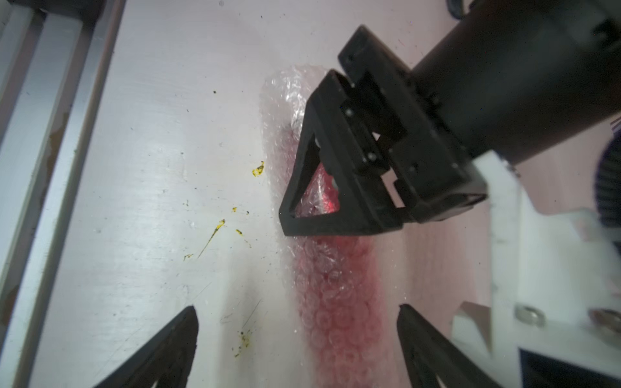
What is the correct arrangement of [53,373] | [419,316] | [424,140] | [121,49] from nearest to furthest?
[424,140] < [419,316] < [53,373] < [121,49]

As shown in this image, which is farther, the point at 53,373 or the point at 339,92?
the point at 53,373

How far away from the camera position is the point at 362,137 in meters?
0.089

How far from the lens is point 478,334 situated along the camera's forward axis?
3.14 inches

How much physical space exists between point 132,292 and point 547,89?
0.220 metres

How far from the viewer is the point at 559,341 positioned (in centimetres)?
6.5

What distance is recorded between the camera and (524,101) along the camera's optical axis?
0.229 ft

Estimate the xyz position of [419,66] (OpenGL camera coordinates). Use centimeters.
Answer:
(4.8, 4.9, -8.9)

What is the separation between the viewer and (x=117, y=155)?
0.155 metres

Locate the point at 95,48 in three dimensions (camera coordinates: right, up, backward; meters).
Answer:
(-0.157, 0.103, -0.165)

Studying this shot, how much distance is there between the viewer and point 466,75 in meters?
0.076

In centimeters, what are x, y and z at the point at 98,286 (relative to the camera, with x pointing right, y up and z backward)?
(-12.9, -5.5, -13.8)

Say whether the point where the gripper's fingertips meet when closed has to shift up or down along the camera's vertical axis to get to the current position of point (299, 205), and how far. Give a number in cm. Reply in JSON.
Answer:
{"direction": "up", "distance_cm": 4.3}

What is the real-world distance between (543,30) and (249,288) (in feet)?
0.607

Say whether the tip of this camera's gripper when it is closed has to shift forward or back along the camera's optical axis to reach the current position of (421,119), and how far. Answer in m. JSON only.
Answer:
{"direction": "back", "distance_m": 0.029}

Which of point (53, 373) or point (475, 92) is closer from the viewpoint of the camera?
point (475, 92)

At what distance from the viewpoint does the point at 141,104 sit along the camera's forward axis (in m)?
0.167

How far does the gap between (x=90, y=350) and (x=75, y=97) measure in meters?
0.157

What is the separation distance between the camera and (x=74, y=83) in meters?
0.156

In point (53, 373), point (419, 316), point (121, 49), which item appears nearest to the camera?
point (419, 316)

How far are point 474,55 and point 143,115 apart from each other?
202mm

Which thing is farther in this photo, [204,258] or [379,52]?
[204,258]

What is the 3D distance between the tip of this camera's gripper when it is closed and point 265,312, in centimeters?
8.0

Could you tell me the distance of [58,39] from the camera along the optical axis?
0.520ft

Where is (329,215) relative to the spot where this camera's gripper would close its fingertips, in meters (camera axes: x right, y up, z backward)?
(0.012, 0.041, -0.008)

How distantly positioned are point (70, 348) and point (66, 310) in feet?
0.067

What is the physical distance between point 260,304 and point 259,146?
0.118 meters
